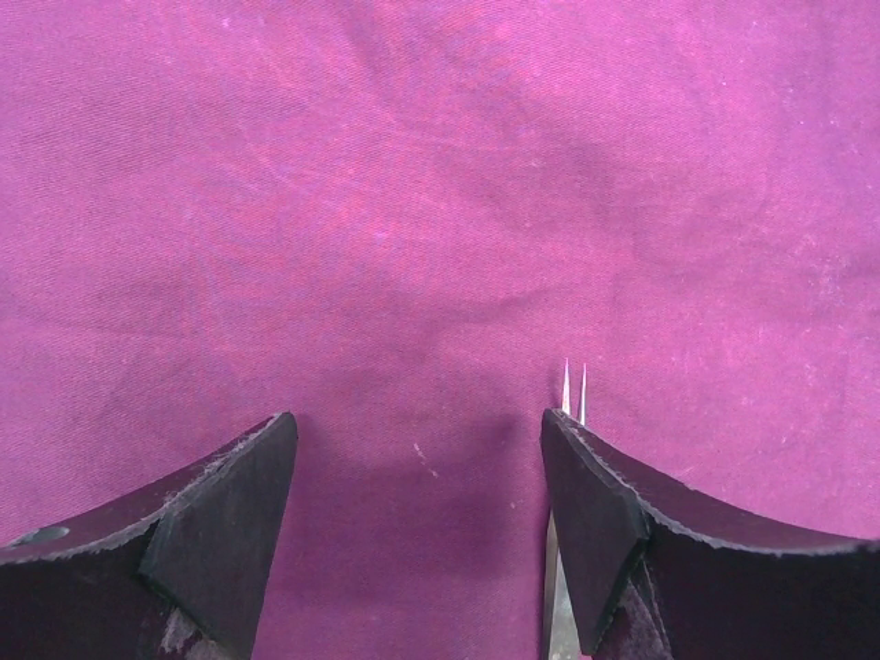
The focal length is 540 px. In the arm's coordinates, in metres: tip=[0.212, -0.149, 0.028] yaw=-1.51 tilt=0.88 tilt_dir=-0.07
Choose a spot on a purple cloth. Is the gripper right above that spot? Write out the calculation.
Purple cloth: at (359, 216)
Going straight down, the gripper lands at: (413, 416)
Error right in the picture ~ -0.016 m
Error up in the picture ~ 0.060 m
Picture right, in the arm's axes = (cos(yaw), sin(yaw)) = (cos(-1.51), sin(-1.51)) = (0.061, -0.998)
Picture up, in the arm's axes = (-sin(yaw), cos(yaw)) = (0.998, 0.061)
Move = error right * picture right + error up * picture up = -0.016 * (0.061, -0.998) + 0.060 * (0.998, 0.061) = (0.059, 0.020) m
Target = tip + move = (0.212, -0.149) + (0.059, 0.020) = (0.271, -0.129) m
Length of the move = sqrt(0.059**2 + 0.020**2) = 0.062 m
Lined up (within 0.02 m)? 0.062 >= 0.02, so no
